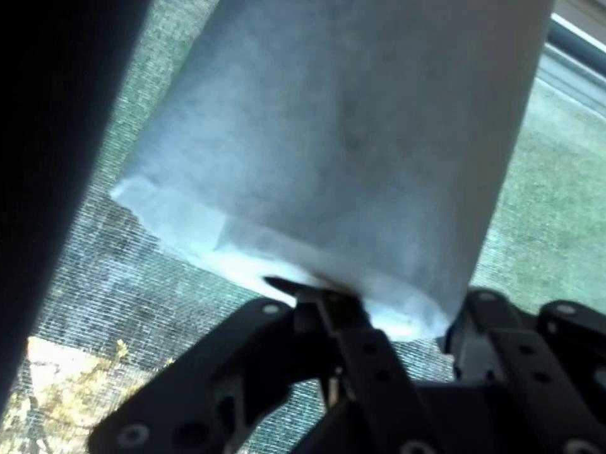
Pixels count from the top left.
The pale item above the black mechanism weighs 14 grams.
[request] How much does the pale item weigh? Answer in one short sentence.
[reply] It weighs 14 grams.
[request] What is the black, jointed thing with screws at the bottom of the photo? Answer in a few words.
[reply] a robot gripper
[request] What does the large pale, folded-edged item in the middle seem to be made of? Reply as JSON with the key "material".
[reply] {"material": "paper"}
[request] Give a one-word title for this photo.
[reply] Grasping
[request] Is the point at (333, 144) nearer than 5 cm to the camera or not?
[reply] no
